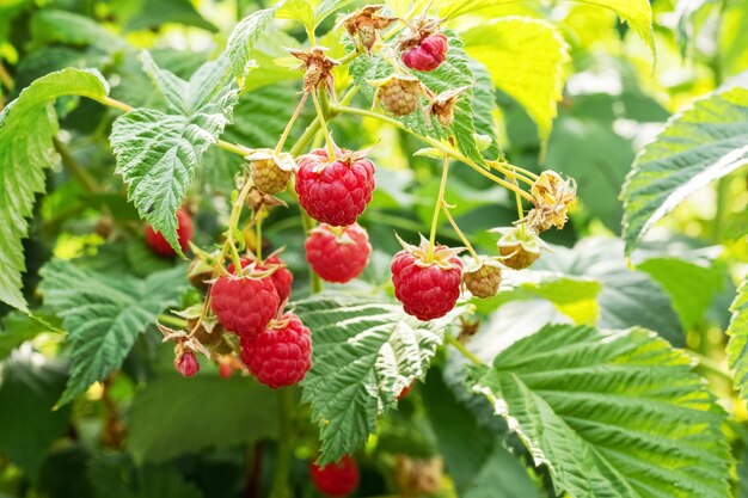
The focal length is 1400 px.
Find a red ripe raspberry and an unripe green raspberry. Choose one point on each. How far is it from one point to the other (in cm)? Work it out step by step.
Red ripe raspberry: pixel (427, 280), depth: about 38.0 cm
Unripe green raspberry: pixel (399, 94), depth: about 35.8 cm
Difference across the image: about 4.8 cm
Depth difference = 38.0 - 35.8 = 2.2 cm
Straight-line distance = sqrt(difference across the image^2 + depth difference^2) = sqrt(4.8^2 + 2.2^2) = 5.3 cm
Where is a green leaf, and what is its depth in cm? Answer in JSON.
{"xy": [172, 139], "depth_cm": 37.8}
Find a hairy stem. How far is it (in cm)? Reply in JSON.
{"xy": [439, 207], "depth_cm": 38.4}
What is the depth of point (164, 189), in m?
0.36
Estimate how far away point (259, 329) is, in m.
0.39
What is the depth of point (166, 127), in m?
0.39
